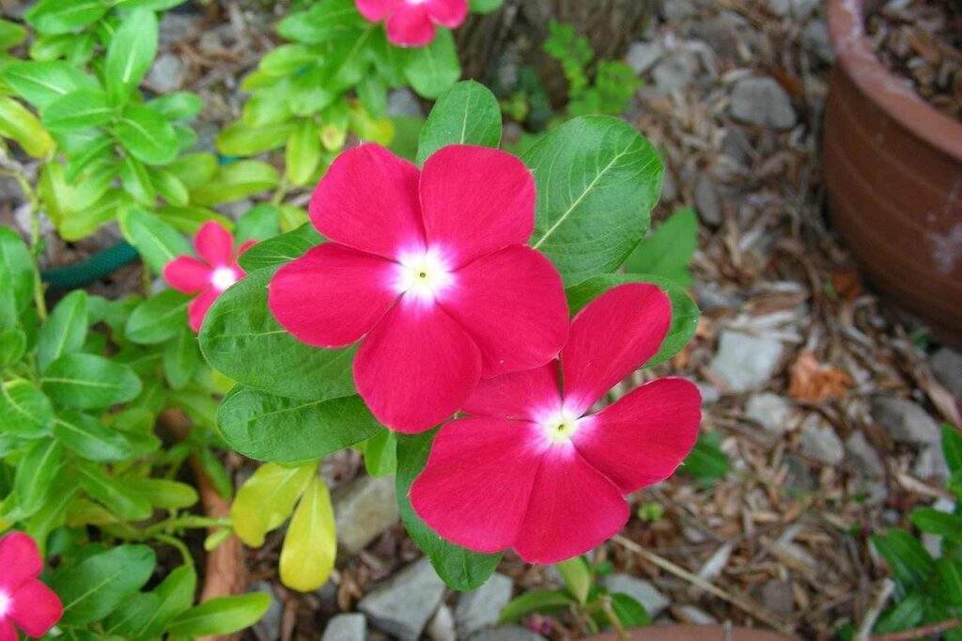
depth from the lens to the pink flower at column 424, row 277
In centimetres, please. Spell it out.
Seventeen centimetres
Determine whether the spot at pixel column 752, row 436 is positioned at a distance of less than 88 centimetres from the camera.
Yep
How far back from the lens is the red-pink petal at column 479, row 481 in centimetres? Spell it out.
Seventeen centimetres
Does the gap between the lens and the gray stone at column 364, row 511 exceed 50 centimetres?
Nope
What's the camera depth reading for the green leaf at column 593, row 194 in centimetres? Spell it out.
Nineteen centimetres
